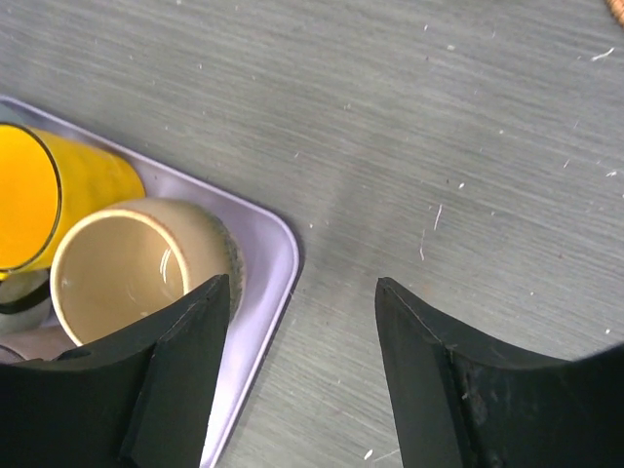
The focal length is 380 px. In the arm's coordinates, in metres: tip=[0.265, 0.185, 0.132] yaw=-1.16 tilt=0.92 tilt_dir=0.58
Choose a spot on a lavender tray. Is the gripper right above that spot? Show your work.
Lavender tray: at (265, 238)
Where the gripper would land: (340, 269)
Offset right in the image ≈ -0.054 m
Offset up in the image ≈ 0.022 m
Image right, in the arm's axes = (cos(yaw), sin(yaw)) = (cos(-1.16), sin(-1.16)) = (0.399, -0.917)
Image up, in the arm's axes = (-sin(yaw), cos(yaw)) = (0.917, 0.399)
Move = offset right × image right + offset up × image up = -0.054 × (0.399, -0.917) + 0.022 × (0.917, 0.399) = (-0.001, 0.058) m
Target = tip + move = (0.265, 0.185) + (-0.001, 0.058) = (0.264, 0.243) m
Length of the move = √((-0.001)² + 0.058²) = 0.058 m
Lined up (within 0.02 m)? 0.058 ≥ 0.02, so no
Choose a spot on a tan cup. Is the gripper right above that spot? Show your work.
Tan cup: at (137, 253)
Where the gripper would land: (340, 269)
Offset right in the image ≈ -0.129 m
Offset up in the image ≈ 0.012 m
Image right, in the arm's axes = (cos(yaw), sin(yaw)) = (cos(-1.16), sin(-1.16)) = (0.399, -0.917)
Image up, in the arm's axes = (-sin(yaw), cos(yaw)) = (0.917, 0.399)
Move = offset right × image right + offset up × image up = -0.129 × (0.399, -0.917) + 0.012 × (0.917, 0.399) = (-0.040, 0.123) m
Target = tip + move = (0.265, 0.185) + (-0.040, 0.123) = (0.225, 0.308) m
Length of the move = √((-0.040)² + 0.123²) = 0.129 m
Lined up (within 0.02 m)? 0.129 ≥ 0.02, so no
